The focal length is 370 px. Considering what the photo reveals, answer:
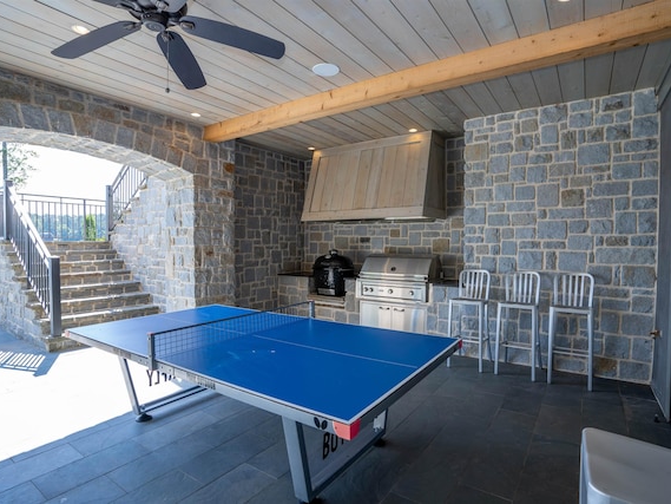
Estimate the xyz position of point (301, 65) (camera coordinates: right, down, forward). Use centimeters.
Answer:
(-27, -147, 295)

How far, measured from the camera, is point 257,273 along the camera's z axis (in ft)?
18.2

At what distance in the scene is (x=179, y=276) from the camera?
4698 mm

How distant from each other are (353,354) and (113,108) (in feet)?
11.6

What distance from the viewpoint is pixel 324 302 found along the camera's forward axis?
5292 mm

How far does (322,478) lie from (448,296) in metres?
2.85

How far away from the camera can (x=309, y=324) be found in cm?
268

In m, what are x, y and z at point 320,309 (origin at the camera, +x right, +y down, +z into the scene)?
(-0.22, 0.84, 5.42)

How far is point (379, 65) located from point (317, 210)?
2.56m

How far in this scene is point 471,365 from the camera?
3.92 meters

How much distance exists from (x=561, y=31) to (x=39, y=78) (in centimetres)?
410

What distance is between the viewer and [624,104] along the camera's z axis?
3.38 m

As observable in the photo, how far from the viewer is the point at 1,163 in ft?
29.4

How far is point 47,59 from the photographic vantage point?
2.87 metres

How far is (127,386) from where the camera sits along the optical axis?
268 centimetres

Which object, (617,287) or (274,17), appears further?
(617,287)

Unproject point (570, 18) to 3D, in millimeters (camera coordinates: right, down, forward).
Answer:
(1453, -1446, 2321)

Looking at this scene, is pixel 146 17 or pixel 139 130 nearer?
pixel 146 17

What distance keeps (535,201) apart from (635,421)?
207 centimetres

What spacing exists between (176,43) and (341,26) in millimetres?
1027

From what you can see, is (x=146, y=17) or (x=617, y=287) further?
(x=617, y=287)

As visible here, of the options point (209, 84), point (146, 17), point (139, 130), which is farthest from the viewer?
point (139, 130)

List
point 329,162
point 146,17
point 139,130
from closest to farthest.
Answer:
1. point 146,17
2. point 139,130
3. point 329,162
